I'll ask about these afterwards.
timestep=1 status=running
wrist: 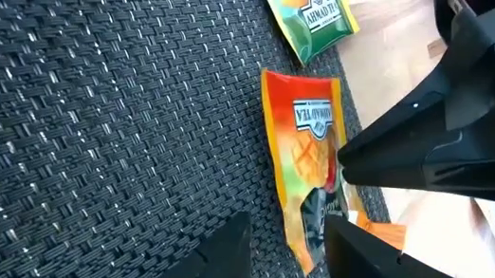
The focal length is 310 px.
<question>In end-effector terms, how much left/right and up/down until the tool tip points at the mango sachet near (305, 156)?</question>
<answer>Move 8 mm to the right and 17 mm up.</answer>
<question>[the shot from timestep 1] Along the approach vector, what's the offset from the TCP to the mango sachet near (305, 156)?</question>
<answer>Around 27 mm to go.</answer>
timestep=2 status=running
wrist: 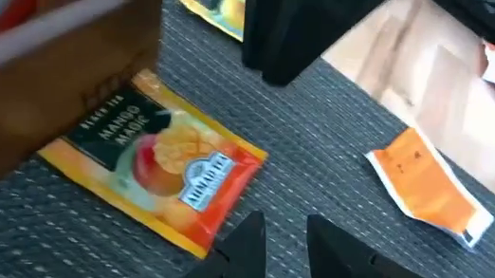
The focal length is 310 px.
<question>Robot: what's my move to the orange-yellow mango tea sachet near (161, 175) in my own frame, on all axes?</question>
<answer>55 mm to the left, 8 mm up and 30 mm forward to get there.</answer>
